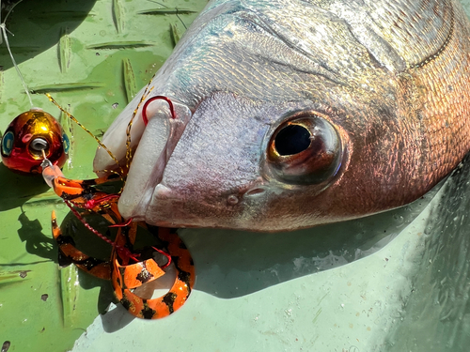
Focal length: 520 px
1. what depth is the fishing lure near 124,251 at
roughly 7.4 inches
